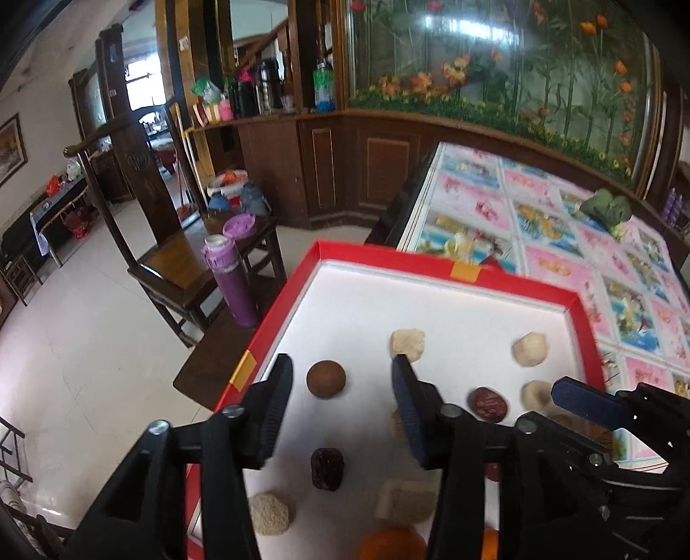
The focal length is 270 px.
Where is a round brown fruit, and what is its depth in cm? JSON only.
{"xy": [326, 378], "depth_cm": 15.2}
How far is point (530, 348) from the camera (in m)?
0.156
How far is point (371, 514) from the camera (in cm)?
10.8
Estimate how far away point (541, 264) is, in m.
0.266
